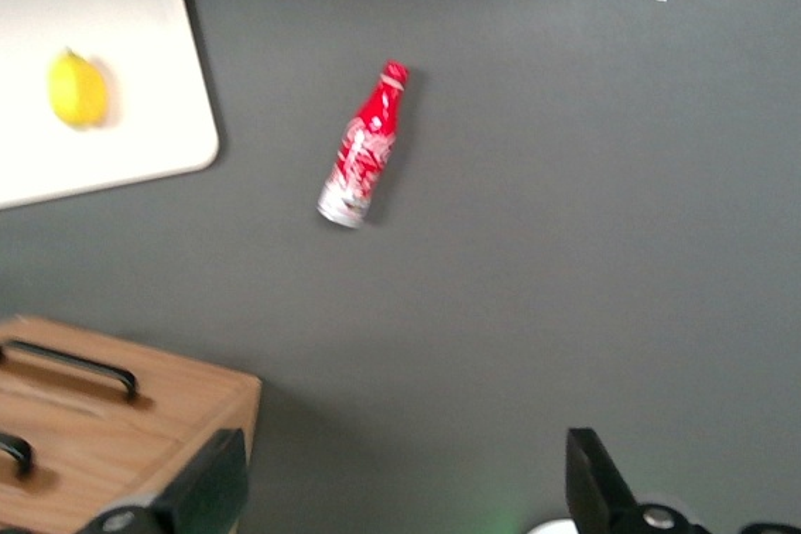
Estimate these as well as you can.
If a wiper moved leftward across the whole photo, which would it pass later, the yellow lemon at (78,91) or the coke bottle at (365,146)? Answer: the yellow lemon
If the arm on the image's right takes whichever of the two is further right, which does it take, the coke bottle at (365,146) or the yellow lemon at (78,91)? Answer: the coke bottle
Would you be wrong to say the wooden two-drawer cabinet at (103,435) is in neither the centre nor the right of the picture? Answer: no
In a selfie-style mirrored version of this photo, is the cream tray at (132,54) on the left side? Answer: no
